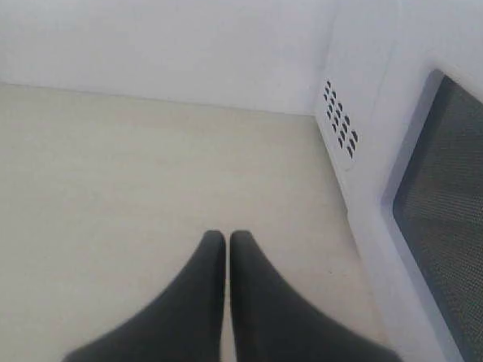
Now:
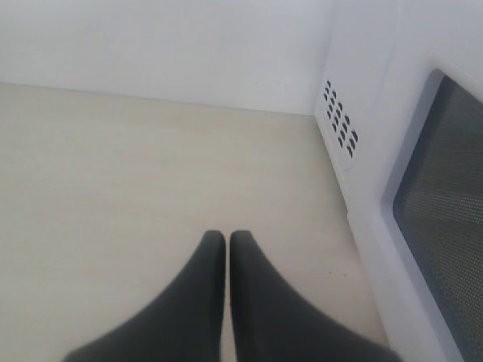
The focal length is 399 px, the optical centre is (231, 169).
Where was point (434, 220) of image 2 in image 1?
[434, 221]
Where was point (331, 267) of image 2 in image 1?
[331, 267]
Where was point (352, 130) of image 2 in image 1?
[352, 130]
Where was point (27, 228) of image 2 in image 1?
[27, 229]
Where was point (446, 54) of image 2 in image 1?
[445, 54]
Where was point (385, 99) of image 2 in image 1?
[384, 100]
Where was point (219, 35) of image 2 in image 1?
[219, 36]
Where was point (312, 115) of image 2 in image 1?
[312, 115]
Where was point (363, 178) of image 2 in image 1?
[363, 179]
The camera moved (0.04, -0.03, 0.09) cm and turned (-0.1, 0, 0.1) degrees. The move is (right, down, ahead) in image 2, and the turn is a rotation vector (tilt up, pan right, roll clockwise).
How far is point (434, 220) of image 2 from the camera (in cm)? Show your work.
Same point in image 1: (434, 221)
Lens distortion: small
Without the rotation = (434, 221) rotated by (0.1, 0, -0.1) degrees = (434, 220)
Parallax in x = 434 - 434 = 0 px, too small to triangulate
Depth by eye ≈ 29.0 cm
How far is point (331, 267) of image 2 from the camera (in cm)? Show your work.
Same point in image 1: (331, 267)
Lens distortion: small
Without the rotation = (331, 267) rotated by (0.1, 0, -0.1) degrees = (331, 266)
Parallax in y = 266 - 267 = -1 px, too small to triangulate
Depth by eye ≈ 38.4 cm
